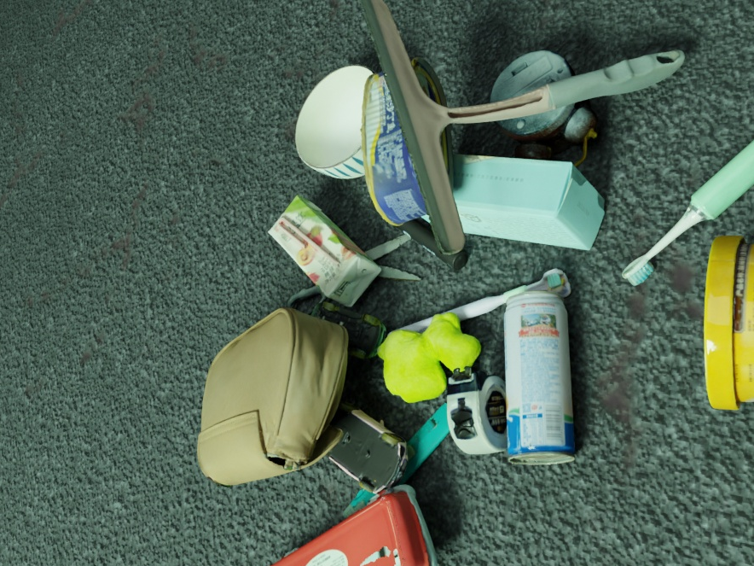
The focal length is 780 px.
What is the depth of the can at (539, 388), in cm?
63.5
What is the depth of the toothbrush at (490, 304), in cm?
70.8
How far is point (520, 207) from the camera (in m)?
0.666
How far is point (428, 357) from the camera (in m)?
0.691
